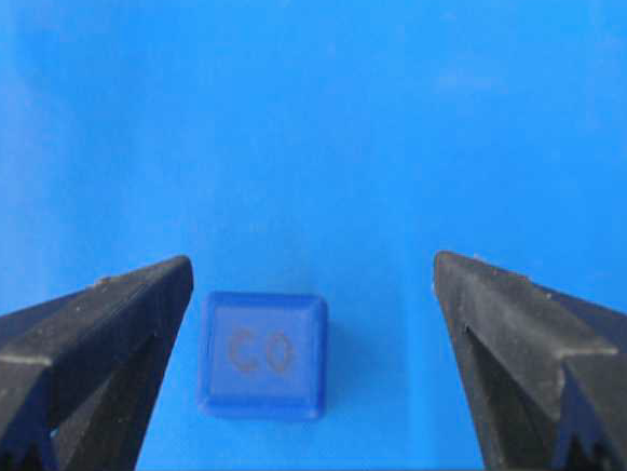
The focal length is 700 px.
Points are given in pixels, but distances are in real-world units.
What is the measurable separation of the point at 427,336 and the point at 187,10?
168 mm

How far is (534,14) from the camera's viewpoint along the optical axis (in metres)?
0.294

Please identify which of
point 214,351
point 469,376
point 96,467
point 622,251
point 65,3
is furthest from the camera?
point 65,3

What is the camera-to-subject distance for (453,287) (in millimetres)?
153

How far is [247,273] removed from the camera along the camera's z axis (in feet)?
0.887

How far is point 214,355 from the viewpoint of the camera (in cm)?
22.3

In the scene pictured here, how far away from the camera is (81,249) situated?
0.274 metres

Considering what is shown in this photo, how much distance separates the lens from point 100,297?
0.391 feet

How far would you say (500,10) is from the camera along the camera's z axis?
0.967 feet

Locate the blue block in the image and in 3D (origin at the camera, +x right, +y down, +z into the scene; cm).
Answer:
(262, 353), at (-1.6, 3.7, 22.2)

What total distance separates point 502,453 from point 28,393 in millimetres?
79

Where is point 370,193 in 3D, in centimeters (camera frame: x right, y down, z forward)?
(2.3, -1.6, 27.7)

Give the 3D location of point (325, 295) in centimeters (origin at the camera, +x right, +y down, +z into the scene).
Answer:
(0.5, 2.3, 26.8)

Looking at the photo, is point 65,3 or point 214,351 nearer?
point 214,351

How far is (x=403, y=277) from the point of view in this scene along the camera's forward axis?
269mm

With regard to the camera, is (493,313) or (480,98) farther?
(480,98)

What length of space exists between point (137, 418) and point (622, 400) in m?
0.085

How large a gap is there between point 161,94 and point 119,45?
0.029m
